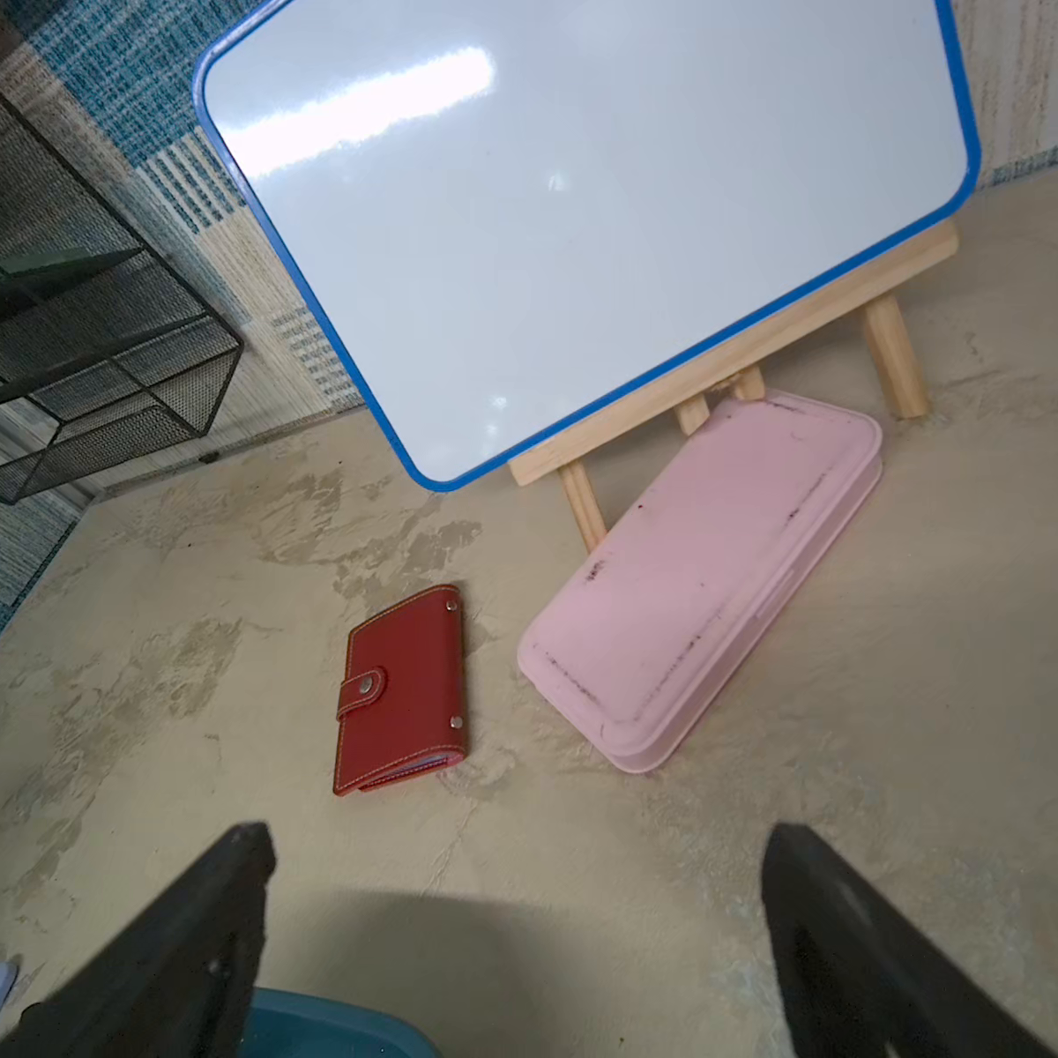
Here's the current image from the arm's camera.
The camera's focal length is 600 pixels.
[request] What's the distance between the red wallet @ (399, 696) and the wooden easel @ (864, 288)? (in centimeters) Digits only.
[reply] 30.5
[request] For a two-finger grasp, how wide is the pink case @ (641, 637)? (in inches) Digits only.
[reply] 3.5
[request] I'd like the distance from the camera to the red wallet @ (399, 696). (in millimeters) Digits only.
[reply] 342
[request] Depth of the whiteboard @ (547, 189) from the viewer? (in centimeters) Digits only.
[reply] 27.2
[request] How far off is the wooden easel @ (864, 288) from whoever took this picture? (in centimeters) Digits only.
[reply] 27.2
